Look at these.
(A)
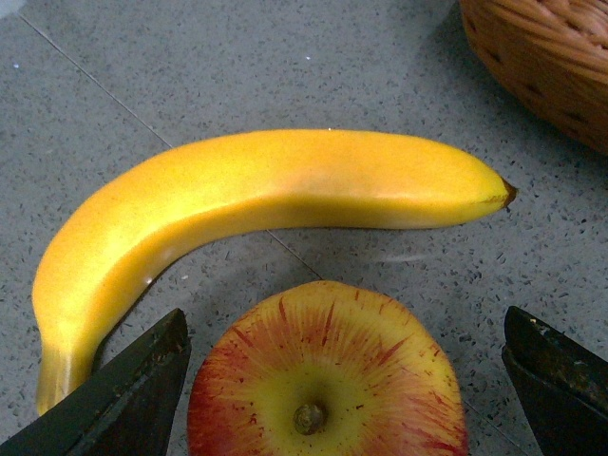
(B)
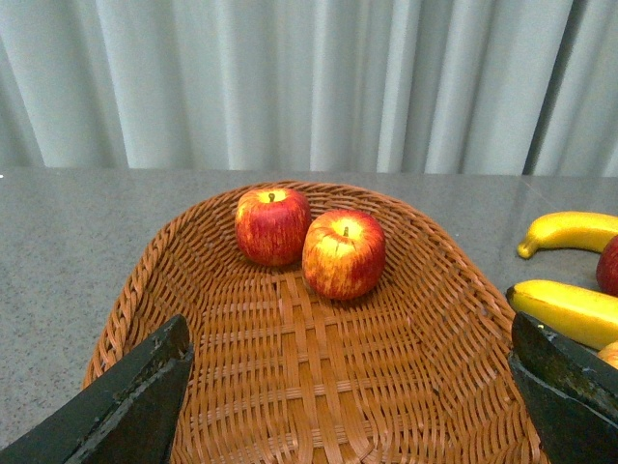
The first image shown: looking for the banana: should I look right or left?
left
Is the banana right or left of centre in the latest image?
right
